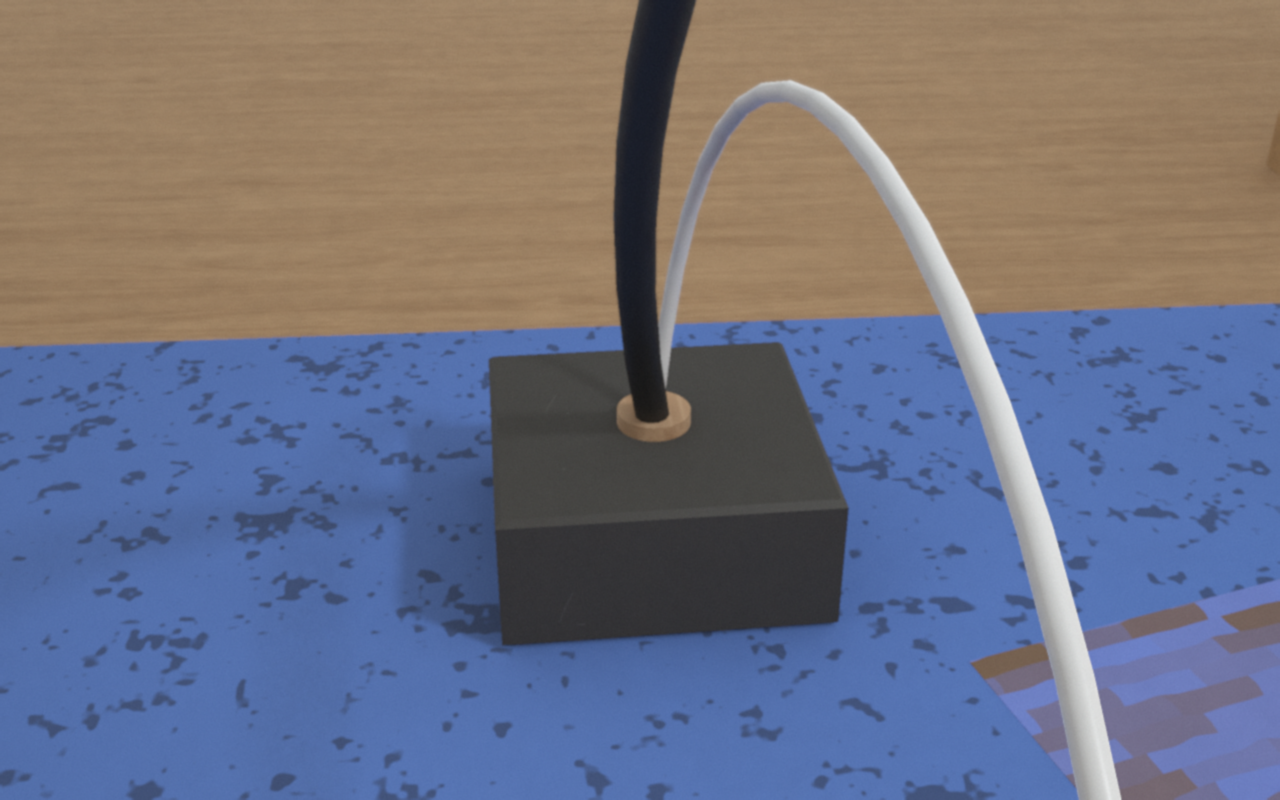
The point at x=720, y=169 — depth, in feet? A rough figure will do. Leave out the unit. 10
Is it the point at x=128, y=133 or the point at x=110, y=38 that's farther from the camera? point at x=110, y=38
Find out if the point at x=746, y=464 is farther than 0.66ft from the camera yep
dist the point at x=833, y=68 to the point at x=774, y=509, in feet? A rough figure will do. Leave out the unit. 12
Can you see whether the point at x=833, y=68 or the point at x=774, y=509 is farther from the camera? point at x=833, y=68
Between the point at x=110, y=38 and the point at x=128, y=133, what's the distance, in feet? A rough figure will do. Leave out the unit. 3
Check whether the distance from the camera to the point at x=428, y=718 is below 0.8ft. nope
